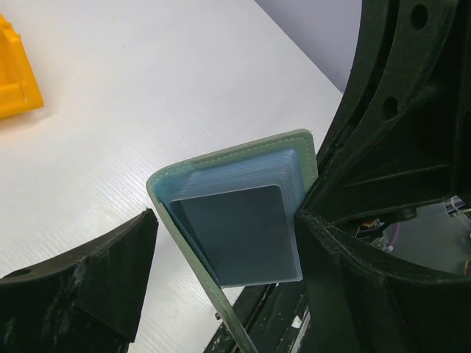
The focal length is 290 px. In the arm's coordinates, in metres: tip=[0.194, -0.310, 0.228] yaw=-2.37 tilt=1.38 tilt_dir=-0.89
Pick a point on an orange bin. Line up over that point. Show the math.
Orange bin: at (20, 95)
Spot straight below the gripper: (225, 216)
Gap right in the picture ≈ -0.157 m
Gap up in the picture ≈ 0.158 m
Picture right, in the arm's axes = (cos(yaw), sin(yaw)) = (cos(-2.37), sin(-2.37)) = (-0.717, -0.697)
Picture up, in the arm's axes = (-sin(yaw), cos(yaw)) = (0.697, -0.717)
Move = gap right × picture right + gap up × picture up = -0.157 × (-0.717, -0.697) + 0.158 × (0.697, -0.717) = (0.223, -0.004) m
Goal = tip + move = (0.194, -0.310) + (0.223, -0.004) = (0.417, -0.314) m
Distance to move = √(0.223² + (-0.004)²) = 0.223 m
Lined up before the move (within 0.02 m)? 0.223 ≥ 0.02, so no
